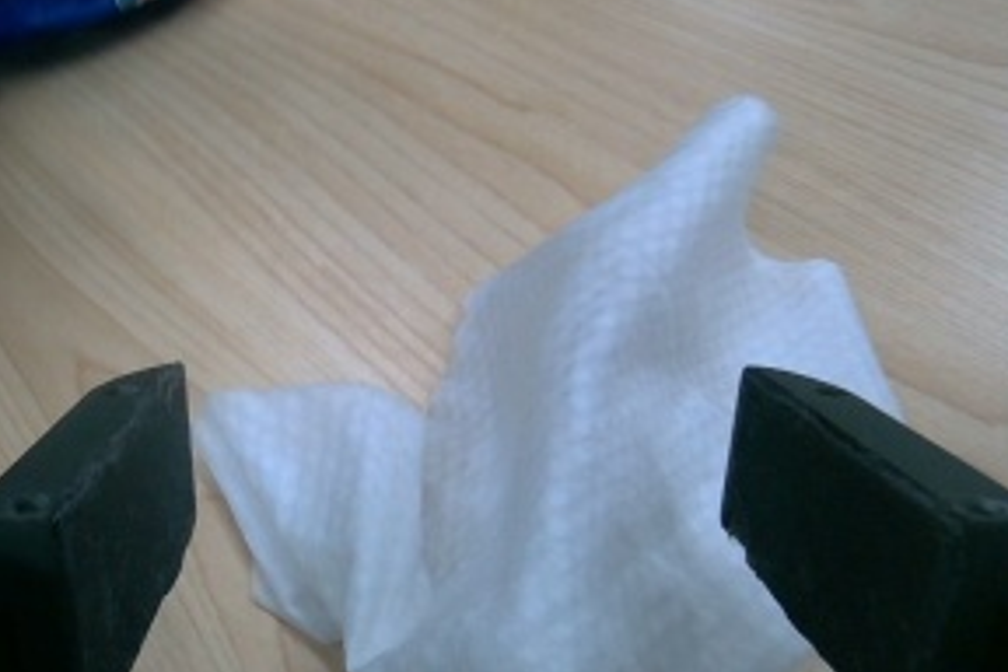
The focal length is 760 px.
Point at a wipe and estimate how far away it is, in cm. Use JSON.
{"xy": [488, 540], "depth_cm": 12.5}
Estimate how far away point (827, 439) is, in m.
0.077
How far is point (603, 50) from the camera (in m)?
0.215
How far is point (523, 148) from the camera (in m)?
0.196
